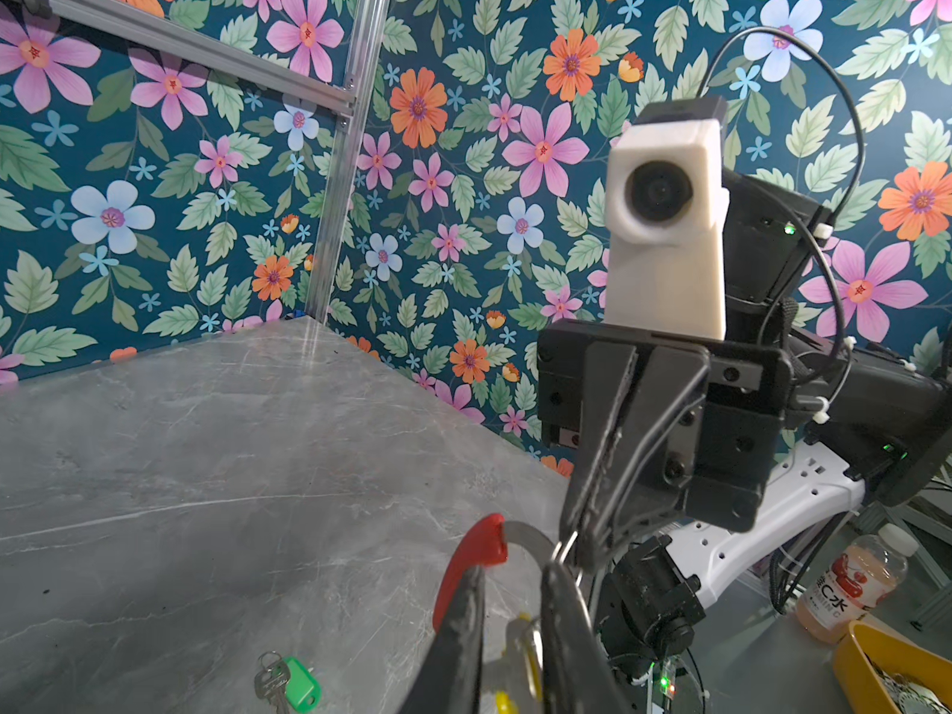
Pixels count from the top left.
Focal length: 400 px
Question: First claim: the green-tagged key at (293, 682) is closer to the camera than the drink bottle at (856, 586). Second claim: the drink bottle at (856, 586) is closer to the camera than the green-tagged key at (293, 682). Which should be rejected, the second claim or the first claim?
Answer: the second claim

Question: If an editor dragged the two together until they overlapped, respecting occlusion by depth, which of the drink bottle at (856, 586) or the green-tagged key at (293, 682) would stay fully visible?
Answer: the green-tagged key

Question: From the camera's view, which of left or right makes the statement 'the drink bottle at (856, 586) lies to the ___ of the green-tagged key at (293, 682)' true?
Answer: right

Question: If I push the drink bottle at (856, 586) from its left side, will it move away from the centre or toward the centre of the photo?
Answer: away from the centre

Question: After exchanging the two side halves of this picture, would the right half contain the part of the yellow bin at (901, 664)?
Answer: no

